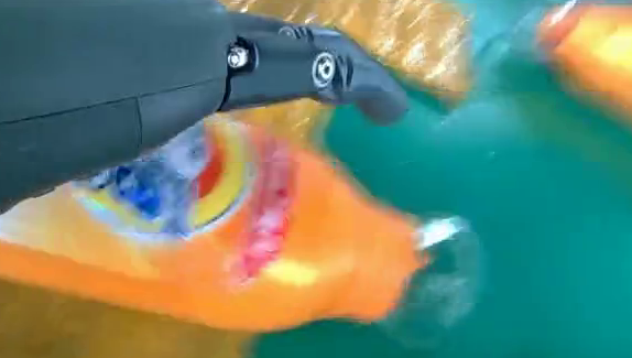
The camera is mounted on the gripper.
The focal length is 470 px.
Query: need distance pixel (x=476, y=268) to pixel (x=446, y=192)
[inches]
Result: 2.1 in.
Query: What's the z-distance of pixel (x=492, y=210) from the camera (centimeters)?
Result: 32.4 cm.
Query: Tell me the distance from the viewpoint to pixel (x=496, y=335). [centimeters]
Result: 27.5 cm.
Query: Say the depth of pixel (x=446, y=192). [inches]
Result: 12.5 in.
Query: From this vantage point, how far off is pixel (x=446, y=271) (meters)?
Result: 0.286 m.
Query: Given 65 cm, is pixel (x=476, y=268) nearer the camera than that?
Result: Yes.
